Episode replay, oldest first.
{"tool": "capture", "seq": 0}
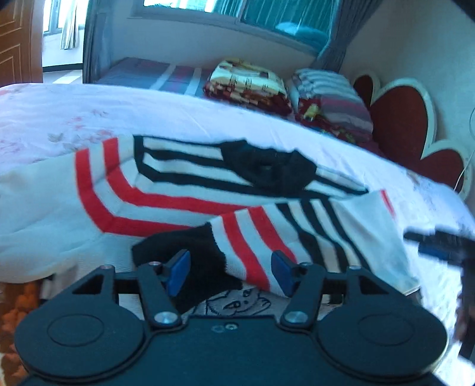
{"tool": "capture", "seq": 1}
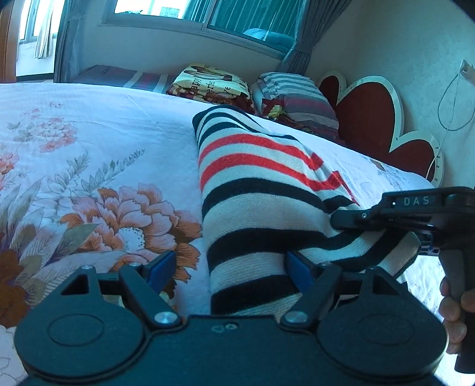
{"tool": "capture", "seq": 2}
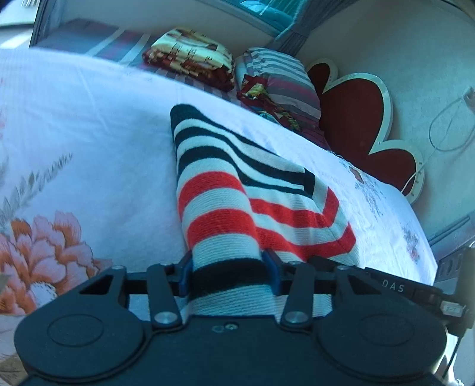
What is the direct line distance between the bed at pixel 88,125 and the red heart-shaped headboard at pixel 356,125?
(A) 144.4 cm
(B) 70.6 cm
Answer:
A
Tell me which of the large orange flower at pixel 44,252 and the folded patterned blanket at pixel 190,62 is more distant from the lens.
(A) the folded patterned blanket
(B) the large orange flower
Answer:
A
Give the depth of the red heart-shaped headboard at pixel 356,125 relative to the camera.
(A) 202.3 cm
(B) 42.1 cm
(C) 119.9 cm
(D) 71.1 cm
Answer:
C
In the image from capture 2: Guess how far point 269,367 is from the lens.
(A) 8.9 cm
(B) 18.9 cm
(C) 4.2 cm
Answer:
C
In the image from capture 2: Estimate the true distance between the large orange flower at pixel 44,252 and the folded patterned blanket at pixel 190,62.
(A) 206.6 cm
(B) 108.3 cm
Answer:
B
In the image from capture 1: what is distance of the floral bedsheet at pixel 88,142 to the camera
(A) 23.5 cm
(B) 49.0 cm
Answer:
A
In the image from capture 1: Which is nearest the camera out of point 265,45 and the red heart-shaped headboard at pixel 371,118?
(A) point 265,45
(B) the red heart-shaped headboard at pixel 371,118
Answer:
B
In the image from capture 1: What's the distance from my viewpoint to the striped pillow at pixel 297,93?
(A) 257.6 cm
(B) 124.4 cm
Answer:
B
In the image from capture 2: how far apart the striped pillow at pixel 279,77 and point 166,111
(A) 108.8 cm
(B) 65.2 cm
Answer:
A
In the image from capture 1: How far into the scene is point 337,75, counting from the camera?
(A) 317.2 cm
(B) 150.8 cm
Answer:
B
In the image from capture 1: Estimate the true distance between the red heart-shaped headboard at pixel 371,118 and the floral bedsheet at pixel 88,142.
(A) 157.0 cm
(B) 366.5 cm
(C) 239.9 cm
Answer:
A
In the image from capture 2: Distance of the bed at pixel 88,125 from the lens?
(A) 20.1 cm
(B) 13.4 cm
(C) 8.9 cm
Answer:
A
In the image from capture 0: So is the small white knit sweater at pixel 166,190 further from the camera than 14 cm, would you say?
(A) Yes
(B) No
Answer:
A
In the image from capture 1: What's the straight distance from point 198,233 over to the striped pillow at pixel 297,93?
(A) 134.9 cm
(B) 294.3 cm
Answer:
A
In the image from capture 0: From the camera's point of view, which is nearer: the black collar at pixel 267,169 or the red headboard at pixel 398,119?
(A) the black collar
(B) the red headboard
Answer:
A
